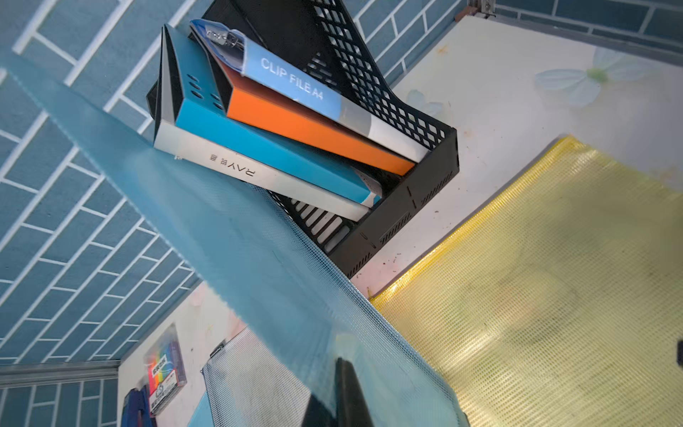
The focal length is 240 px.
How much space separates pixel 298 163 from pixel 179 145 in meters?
0.09

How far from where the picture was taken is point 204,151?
18.3cm

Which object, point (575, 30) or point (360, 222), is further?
point (575, 30)

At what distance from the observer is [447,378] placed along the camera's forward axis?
0.28 m

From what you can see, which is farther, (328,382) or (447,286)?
(447,286)

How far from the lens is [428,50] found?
19.25 inches

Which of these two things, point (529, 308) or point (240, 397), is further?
point (240, 397)

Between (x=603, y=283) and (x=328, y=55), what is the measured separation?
0.46 m

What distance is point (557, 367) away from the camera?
24.4cm

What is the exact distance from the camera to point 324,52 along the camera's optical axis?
39.4 cm

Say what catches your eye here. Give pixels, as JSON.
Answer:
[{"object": "blue mesh document bag", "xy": [228, 237]}]

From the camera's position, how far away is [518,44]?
390 millimetres

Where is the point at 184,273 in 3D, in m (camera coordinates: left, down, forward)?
(0.353, 0.101, 0.565)

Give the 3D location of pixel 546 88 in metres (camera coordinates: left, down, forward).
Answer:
(-0.308, -0.189, 0.346)

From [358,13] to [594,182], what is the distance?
41.0 cm

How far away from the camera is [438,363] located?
0.29m

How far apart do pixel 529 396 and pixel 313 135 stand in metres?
0.33

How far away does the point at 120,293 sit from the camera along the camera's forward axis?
516mm
